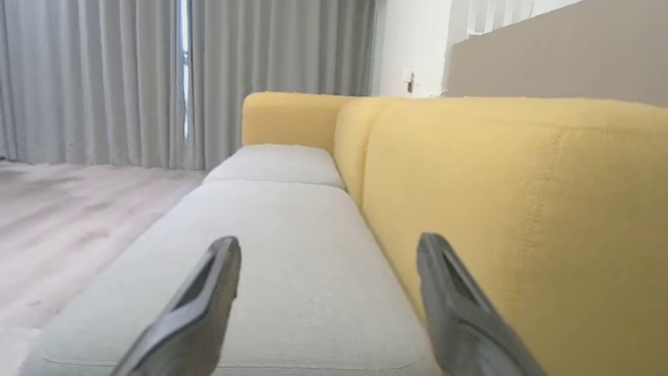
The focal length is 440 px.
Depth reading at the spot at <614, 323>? 1.6 ft
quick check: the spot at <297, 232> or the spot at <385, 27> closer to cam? the spot at <297, 232>
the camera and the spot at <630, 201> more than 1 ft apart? yes
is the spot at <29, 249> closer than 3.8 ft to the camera no
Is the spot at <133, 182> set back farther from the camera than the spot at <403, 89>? yes
